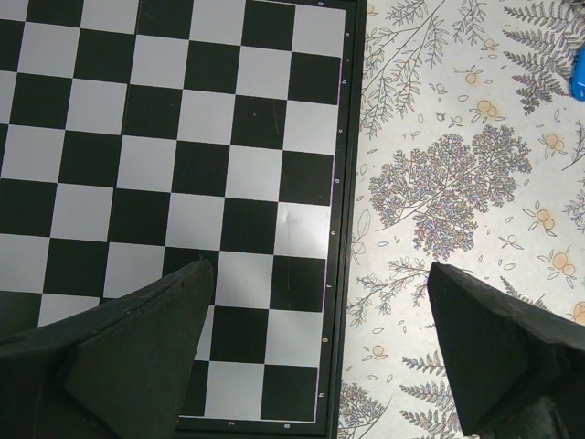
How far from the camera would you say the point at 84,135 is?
10.64 inches

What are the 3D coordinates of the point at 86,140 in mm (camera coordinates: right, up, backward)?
(-135, 52, -270)

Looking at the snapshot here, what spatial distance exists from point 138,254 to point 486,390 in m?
0.23

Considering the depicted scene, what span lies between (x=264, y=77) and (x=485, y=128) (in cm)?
17.2

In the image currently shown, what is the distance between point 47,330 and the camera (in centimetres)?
8.7

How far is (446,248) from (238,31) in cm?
21.5

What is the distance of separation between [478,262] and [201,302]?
0.22 metres

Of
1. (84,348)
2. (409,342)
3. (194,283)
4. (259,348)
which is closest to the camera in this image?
(84,348)

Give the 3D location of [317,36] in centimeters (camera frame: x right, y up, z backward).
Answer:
(1.8, 13.0, -27.8)

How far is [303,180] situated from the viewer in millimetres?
268

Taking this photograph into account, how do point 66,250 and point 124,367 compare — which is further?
point 66,250

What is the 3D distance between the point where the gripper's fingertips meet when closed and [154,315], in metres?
0.06

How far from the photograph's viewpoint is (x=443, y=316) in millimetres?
129

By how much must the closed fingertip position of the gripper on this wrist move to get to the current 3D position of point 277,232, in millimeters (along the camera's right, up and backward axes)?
(-19, 11, -116)

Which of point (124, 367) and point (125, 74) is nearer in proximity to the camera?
point (124, 367)

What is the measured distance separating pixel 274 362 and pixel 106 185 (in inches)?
6.30

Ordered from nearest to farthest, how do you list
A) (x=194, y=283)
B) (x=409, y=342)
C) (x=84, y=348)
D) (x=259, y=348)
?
(x=84, y=348) → (x=194, y=283) → (x=259, y=348) → (x=409, y=342)

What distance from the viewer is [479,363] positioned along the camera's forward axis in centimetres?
9.8

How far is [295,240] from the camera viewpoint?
0.26 metres

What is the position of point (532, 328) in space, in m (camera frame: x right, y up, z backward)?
(0.050, -0.023, -0.078)

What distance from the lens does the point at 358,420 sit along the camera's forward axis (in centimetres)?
27.2

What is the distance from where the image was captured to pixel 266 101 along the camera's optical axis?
10.75 inches

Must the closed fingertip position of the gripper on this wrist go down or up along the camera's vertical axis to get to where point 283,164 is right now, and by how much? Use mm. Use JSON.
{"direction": "up", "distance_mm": 58}

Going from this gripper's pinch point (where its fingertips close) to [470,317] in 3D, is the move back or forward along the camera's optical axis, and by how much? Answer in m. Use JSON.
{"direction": "back", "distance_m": 0.044}

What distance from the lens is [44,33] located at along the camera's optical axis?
27.7cm

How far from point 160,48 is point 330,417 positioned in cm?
27.2

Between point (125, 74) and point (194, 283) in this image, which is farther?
point (125, 74)
